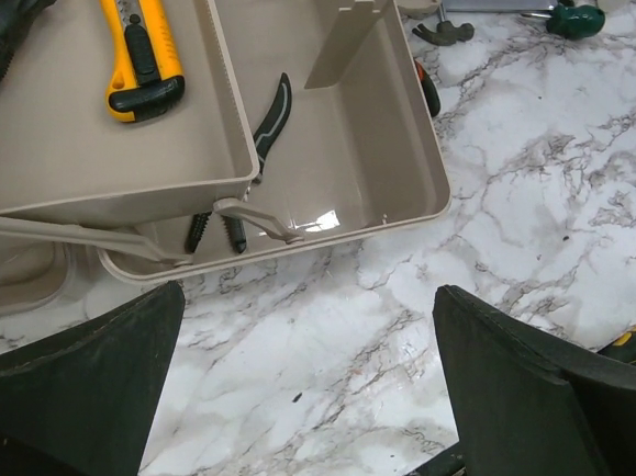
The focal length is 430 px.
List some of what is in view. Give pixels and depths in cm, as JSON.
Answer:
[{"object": "yellow knife", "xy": [138, 40], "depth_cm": 21.5}]

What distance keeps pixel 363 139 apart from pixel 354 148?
1.7cm

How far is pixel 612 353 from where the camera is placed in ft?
1.34

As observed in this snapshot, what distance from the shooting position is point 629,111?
1.641ft

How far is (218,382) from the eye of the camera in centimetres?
32.2

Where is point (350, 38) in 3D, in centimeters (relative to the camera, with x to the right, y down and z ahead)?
(2.6, -15.6, 33.7)

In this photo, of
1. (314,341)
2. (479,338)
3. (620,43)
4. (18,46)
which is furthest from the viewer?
(620,43)

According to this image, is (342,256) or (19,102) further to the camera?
(342,256)

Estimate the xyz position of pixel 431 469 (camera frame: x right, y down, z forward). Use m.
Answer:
(0.093, 0.191, 0.347)

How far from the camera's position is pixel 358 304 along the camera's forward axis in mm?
363

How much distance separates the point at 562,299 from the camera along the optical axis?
41.5 cm

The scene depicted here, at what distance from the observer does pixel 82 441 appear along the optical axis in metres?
0.09

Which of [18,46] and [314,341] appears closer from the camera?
[18,46]

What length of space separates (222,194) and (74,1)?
0.14 meters

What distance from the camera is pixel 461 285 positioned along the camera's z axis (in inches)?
15.38

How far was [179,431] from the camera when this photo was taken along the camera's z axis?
308 millimetres

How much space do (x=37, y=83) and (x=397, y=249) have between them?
0.927 ft

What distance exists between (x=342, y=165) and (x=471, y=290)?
0.17 m
